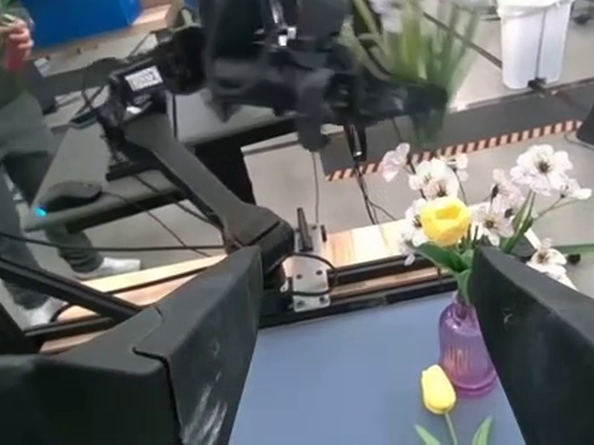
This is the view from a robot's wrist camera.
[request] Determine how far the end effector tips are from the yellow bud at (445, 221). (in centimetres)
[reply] about 20.9 cm
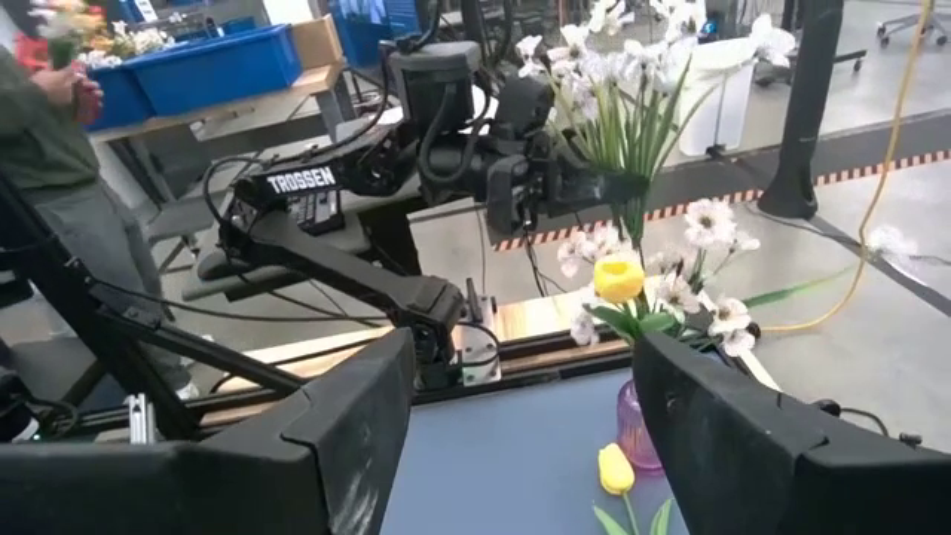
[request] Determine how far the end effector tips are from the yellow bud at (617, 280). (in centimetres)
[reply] about 23.0 cm
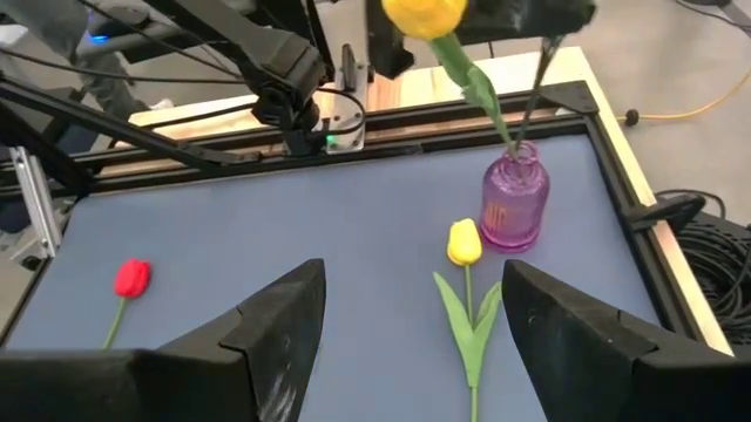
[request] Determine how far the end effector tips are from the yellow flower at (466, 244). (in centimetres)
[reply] about 29.0 cm
